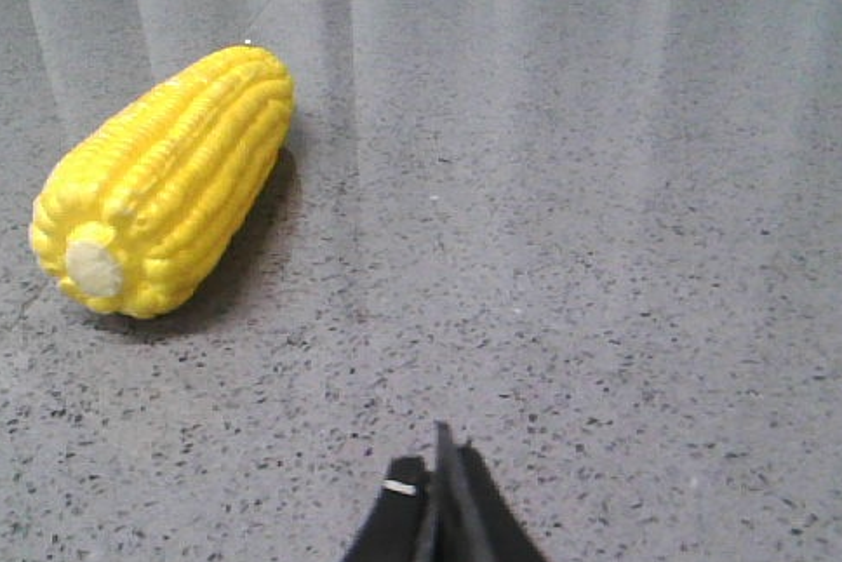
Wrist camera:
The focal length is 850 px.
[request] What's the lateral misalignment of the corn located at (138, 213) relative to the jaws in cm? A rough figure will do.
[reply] 8 cm left
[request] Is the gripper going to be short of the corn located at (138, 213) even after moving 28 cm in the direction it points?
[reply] Nope
